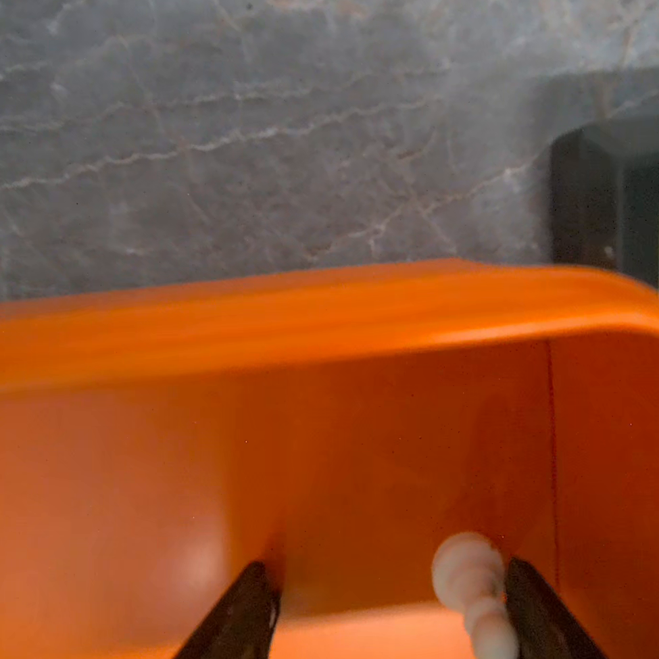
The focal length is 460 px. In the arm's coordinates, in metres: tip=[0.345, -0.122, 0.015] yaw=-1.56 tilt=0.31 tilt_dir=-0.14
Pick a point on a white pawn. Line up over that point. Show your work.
White pawn: at (469, 562)
Where the gripper would land: (385, 567)
Offset right in the picture ≈ 0.017 m
Offset up in the picture ≈ 0.005 m
Picture right, in the arm's axes = (cos(yaw), sin(yaw)) = (cos(-1.56), sin(-1.56)) = (0.011, -1.000)
Picture up, in the arm's axes = (-sin(yaw), cos(yaw)) = (1.000, 0.011)
Move = offset right * picture right + offset up * picture up = 0.017 * (0.011, -1.000) + 0.005 * (1.000, 0.011) = (0.005, -0.017) m
New position = tip + move = (0.345, -0.122) + (0.005, -0.017) = (0.350, -0.139) m
Length of the move = sqrt(0.005^2 + (-0.017)^2) = 0.018 m
Lined up before the move (within 0.02 m)? 0.018 < 0.02, so yes
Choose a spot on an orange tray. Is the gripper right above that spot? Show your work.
Orange tray: at (23, 474)
Where the gripper would land: (385, 567)
Offset right in the picture ≈ -0.074 m
Offset up in the picture ≈ 0.022 m
Picture right, in the arm's axes = (cos(yaw), sin(yaw)) = (cos(-1.56), sin(-1.56)) = (0.011, -1.000)
Picture up, in the arm's axes = (-sin(yaw), cos(yaw)) = (1.000, 0.011)
Move = offset right * picture right + offset up * picture up = -0.074 * (0.011, -1.000) + 0.022 * (1.000, 0.011) = (0.021, 0.074) m
New position = tip + move = (0.345, -0.122) + (0.021, 0.074) = (0.366, -0.048) m
Length of the move = sqrt(0.021^2 + 0.074^2) = 0.077 m
Lined up (within 0.02 m)? 0.077 >= 0.02, so no
